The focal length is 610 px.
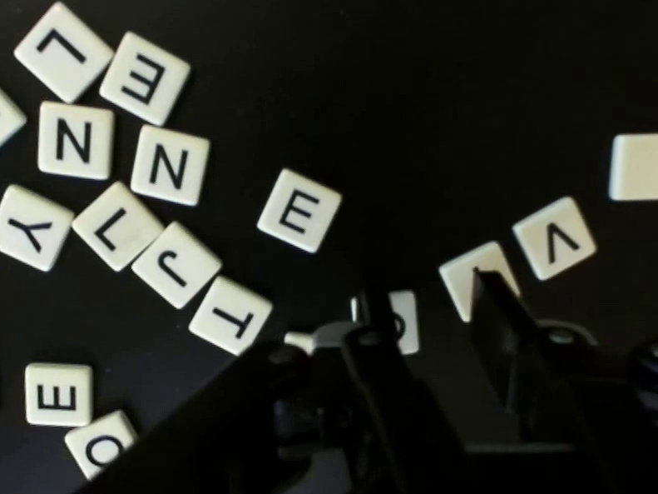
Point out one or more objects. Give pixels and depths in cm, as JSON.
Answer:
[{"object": "letter tile", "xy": [408, 312], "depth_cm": 18.2}]

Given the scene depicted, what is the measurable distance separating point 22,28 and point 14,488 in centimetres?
13.7

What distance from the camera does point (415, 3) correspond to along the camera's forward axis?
16.3 centimetres

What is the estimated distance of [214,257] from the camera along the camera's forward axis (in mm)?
175

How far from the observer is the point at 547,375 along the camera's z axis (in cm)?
11.8

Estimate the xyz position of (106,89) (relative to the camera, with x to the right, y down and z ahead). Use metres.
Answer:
(-0.059, -0.042, 0.163)

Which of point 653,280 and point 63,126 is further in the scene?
point 653,280

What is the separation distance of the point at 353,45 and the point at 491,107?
4.2cm

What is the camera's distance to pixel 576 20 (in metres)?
0.166

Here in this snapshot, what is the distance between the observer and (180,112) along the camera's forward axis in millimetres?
166

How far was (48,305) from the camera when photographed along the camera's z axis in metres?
0.177

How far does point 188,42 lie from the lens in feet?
0.532

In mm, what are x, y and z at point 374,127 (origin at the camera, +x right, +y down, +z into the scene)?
(13, -33, 170)

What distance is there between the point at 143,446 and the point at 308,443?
37 mm

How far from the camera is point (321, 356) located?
131mm

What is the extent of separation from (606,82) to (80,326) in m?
0.166
